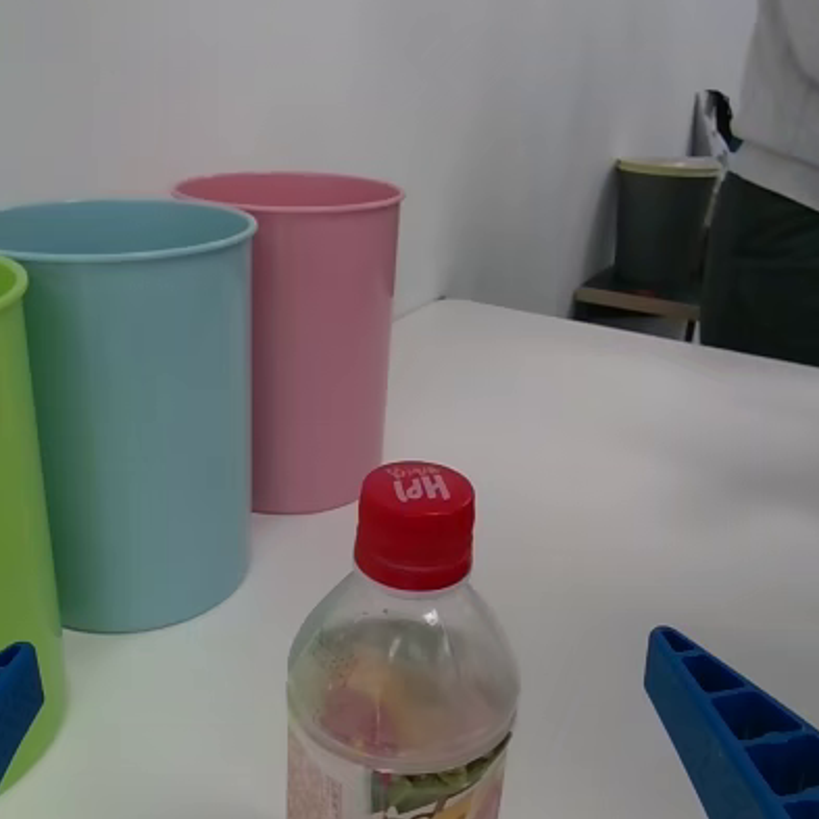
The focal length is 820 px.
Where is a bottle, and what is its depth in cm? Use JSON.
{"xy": [401, 711], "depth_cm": 21.0}
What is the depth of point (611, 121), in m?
1.600
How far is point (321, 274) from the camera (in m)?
0.526
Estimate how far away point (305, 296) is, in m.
0.531
